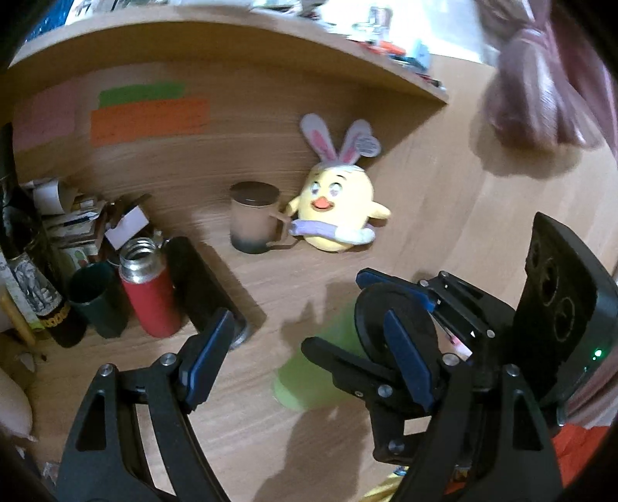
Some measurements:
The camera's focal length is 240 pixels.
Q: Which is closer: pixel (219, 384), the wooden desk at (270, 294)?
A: Pixel (219, 384).
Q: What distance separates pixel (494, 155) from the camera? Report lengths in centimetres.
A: 26 cm.
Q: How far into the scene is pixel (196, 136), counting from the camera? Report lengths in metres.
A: 0.33 m.
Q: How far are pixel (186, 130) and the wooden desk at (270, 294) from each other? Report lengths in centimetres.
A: 30 cm.
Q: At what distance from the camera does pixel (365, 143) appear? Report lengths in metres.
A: 0.44 m.
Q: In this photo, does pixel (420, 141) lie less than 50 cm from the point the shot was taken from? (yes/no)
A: Yes.
